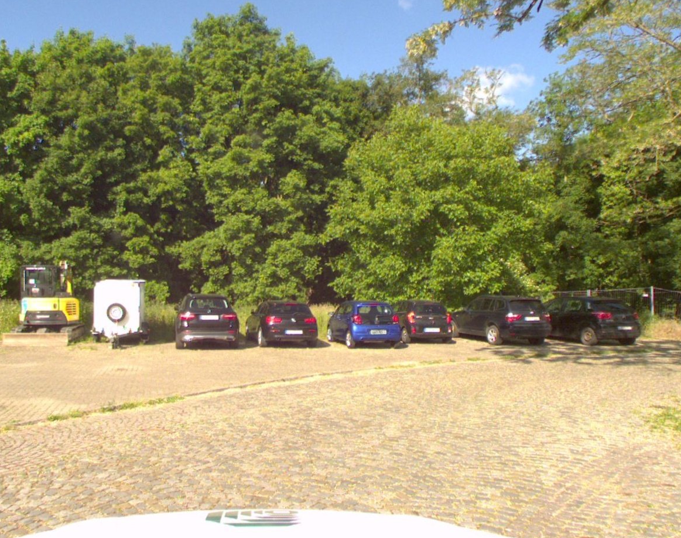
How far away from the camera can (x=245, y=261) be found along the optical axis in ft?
97.0

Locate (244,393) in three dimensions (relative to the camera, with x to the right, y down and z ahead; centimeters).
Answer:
(-163, 201, 911)

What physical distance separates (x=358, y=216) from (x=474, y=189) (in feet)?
17.6

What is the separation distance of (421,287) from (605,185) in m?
22.4

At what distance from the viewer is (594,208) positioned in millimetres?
52037

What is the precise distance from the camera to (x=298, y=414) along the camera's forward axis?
24.0 ft

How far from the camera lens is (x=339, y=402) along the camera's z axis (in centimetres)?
825

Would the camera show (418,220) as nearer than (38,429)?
No

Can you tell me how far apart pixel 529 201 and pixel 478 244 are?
280 centimetres

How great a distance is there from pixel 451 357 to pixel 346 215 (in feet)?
47.4

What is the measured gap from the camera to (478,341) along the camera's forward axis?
822 inches

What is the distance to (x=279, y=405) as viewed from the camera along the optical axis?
7936 millimetres

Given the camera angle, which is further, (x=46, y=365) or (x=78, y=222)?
(x=78, y=222)

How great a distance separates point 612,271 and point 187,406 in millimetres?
42591

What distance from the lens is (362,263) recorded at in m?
31.5

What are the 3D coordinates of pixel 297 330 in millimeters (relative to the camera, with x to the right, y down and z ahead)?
(-1412, 1815, 16937)

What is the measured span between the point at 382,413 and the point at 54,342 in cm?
1274

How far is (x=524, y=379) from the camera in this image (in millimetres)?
11675

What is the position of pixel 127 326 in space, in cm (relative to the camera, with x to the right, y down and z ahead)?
(-662, 175, 1662)

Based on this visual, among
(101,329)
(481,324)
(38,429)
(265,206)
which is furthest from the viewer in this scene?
(265,206)

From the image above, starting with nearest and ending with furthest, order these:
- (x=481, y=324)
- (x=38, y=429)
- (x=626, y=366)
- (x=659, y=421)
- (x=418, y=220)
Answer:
(x=38, y=429), (x=659, y=421), (x=626, y=366), (x=481, y=324), (x=418, y=220)

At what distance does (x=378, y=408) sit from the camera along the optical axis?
311 inches
